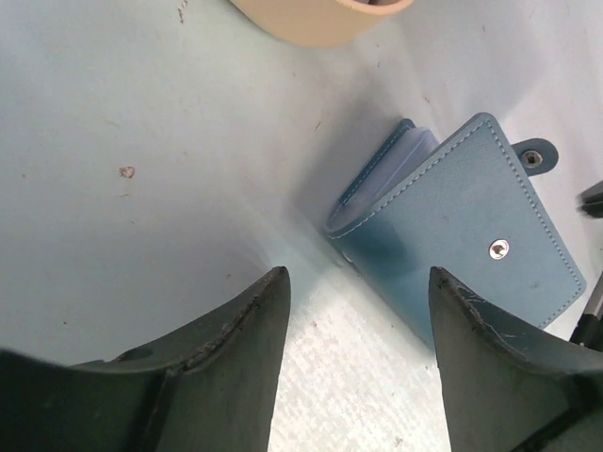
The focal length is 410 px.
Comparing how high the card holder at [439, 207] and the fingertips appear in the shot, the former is higher.
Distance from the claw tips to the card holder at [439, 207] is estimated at 4.0 cm.
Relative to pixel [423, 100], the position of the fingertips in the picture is lower.
